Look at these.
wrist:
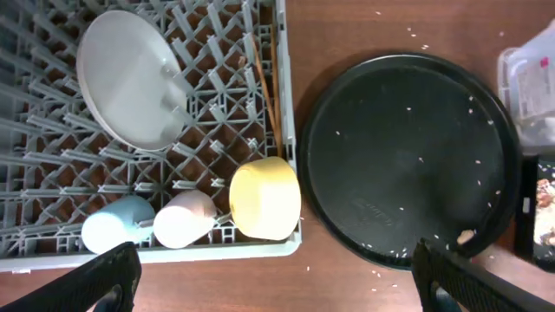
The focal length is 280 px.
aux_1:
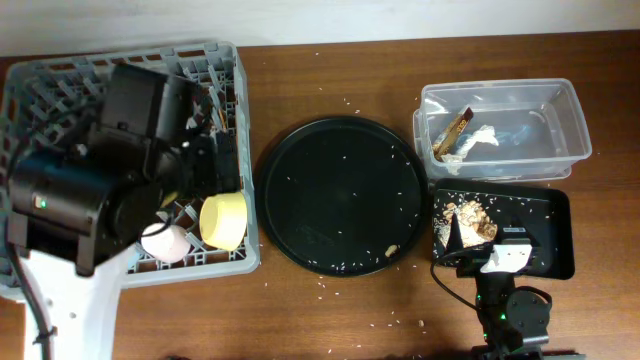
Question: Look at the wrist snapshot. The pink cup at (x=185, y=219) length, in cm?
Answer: about 9.6 centimetres

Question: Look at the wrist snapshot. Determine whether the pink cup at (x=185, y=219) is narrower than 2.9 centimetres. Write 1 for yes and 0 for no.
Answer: 0

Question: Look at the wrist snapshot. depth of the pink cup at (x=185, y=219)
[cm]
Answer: about 36.9 centimetres

